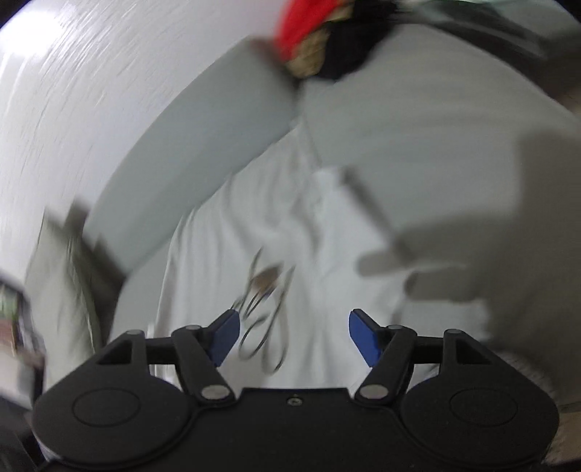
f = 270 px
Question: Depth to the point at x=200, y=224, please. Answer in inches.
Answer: 22.3 inches

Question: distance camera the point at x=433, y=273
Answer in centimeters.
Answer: 19.1 centimeters

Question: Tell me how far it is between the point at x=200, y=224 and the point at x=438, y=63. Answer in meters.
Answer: 0.532 meters

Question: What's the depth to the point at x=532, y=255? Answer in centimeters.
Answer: 13.0 centimeters

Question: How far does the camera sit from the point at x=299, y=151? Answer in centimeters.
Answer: 46.0 centimeters

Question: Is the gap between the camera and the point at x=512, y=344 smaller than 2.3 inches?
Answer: nope

